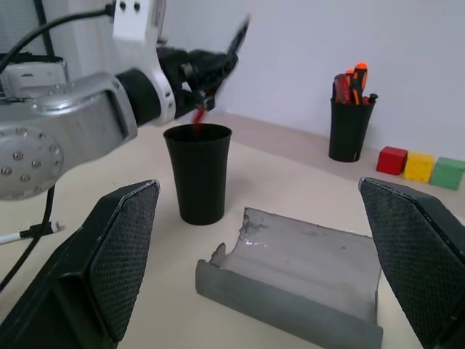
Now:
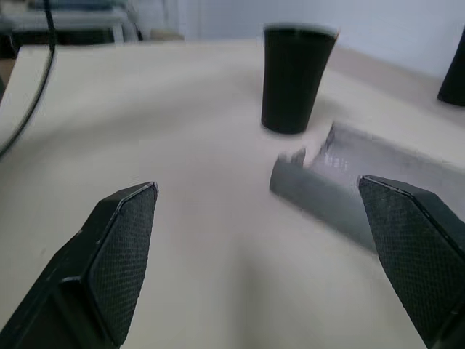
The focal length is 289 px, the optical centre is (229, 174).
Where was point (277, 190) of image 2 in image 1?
[203, 293]
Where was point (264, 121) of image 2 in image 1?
[182, 215]
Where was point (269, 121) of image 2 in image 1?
[187, 214]
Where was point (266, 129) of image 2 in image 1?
[187, 223]
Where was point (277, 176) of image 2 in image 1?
[200, 279]
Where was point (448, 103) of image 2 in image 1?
[339, 161]
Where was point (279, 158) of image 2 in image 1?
[198, 263]
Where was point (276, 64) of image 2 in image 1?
[181, 165]
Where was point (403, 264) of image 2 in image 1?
on the gripper
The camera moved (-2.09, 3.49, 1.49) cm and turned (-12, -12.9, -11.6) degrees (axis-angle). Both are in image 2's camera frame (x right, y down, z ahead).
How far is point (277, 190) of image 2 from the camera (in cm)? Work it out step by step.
In image 1: (203, 293)
Lens distortion: small
Corrected for the turn = (203, 293) rotated by (12, 12.9, 11.6) degrees = (252, 226)
Disparity in y = 226 − 190 = 36 px
Pixels from centre = 226 − 174 = 52 px
Depth = (focal length × move down − pixels from centre × move ahead) / disparity = (289 × 3.49 − 52 × 1.49) / 36 = (1008.61 − 77.48) / 36 = 931.13 / 36 = 25.9 cm
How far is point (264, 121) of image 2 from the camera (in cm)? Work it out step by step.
In image 1: (182, 215)
Lens distortion: small
Corrected for the turn = (182, 215) rotated by (12, 12.9, 11.6) degrees = (246, 151)
Disparity in y = 151 − 121 = 30 px
Pixels from centre = 151 − 174 = -23 px
Depth = (focal length × move down − pixels from centre × move ahead) / disparity = (289 × 3.49 − (-23) × 1.49) / 30 = (1008.61 − (-34.27)) / 30 = 1042.88 / 30 = 34.8 cm
